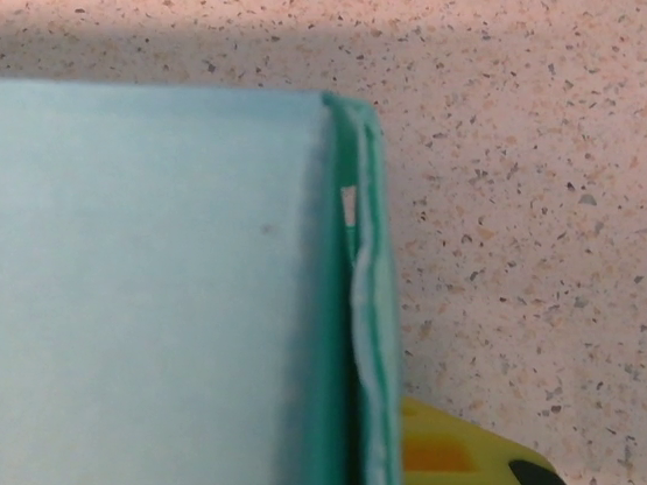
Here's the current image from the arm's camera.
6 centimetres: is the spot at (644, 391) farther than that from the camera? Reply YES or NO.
YES
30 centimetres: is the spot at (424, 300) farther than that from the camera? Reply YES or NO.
NO
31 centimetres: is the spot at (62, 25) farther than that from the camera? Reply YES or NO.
NO
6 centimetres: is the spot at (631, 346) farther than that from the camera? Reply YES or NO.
YES
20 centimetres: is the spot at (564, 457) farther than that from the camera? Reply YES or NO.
NO
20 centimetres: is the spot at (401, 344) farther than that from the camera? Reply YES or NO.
NO
